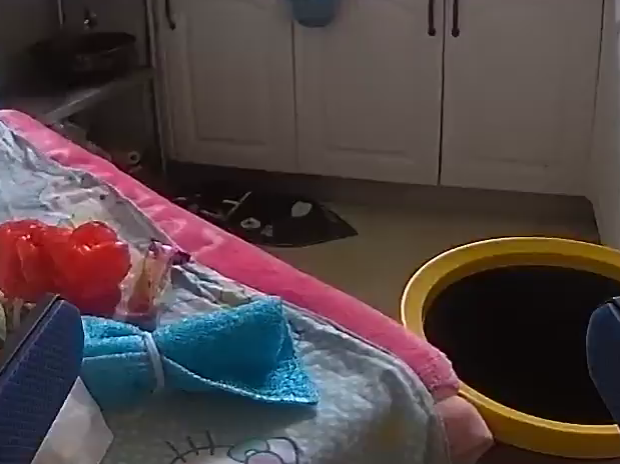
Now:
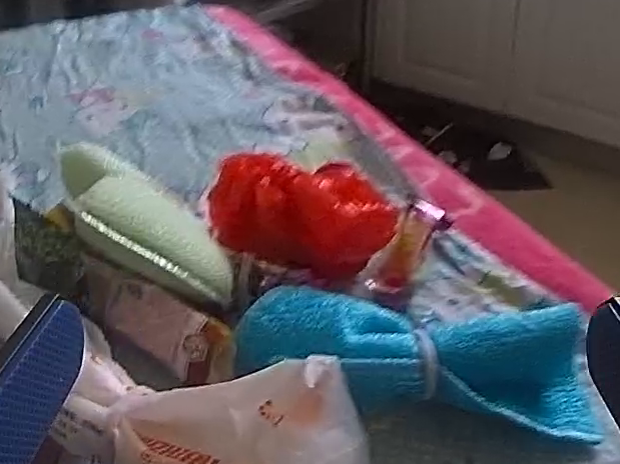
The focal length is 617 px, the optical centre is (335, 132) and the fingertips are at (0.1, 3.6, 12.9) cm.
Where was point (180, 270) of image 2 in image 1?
out of view
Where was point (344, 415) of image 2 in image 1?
[82, 397]
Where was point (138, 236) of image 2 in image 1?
out of view
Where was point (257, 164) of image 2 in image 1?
[18, 228]
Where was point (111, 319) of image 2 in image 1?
out of view
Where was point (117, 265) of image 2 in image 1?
out of view
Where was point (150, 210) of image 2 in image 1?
out of view
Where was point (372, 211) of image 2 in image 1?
[103, 248]
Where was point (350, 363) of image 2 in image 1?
[89, 360]
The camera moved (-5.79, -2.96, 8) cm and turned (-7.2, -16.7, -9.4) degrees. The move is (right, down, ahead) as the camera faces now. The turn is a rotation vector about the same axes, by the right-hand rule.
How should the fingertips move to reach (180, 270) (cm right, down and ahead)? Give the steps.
Match in image 1: out of view, so can't triangulate
Estimated depth ≈ 26.1 cm
Right of the camera ≈ -6.8 cm
Down from the camera ≈ 6.1 cm
From the fingertips = (right, down, depth) − fingertips = (-6.8, 6.1, 26.1) − (0.1, 3.6, 12.9) = (-6.9, 2.5, 13.2) cm
Would the fingertips close on that exact spot? no
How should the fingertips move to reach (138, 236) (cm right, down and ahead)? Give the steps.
Match in image 1: out of view, so can't triangulate
Estimated depth ≈ 25.2 cm
Right of the camera ≈ -8.4 cm
Down from the camera ≈ 4.5 cm
From the fingertips = (right, down, depth) − fingertips = (-8.4, 4.5, 25.2) − (0.1, 3.6, 12.9) = (-8.5, 0.9, 12.3) cm
Would the fingertips close on that exact spot? no
